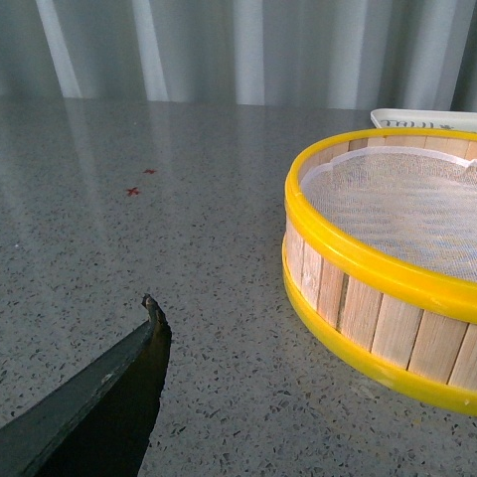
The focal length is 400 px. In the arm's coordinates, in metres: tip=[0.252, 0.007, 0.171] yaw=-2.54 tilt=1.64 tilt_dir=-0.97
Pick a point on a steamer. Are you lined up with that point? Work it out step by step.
Steamer: pixel (456, 288)
Going straight down, the gripper lands: below the picture
Error right in the picture ≈ 0.053 m
Error up in the picture ≈ 0.046 m
Picture right, in the arm's axes = (cos(yaw), sin(yaw)) = (cos(-2.54), sin(-2.54)) = (-0.824, -0.566)
Picture up, in the arm's axes = (-sin(yaw), cos(yaw)) = (0.566, -0.824)
Move = error right × picture right + error up × picture up = 0.053 × (-0.824, -0.566) + 0.046 × (0.566, -0.824) = (-0.018, -0.068) m
New position = tip + move = (0.252, 0.007) + (-0.018, -0.068) = (0.234, -0.061) m
Distance to move = √((-0.018)² + (-0.068)²) = 0.070 m
Lined up (within 0.02 m)? 0.070 ≥ 0.02, so no
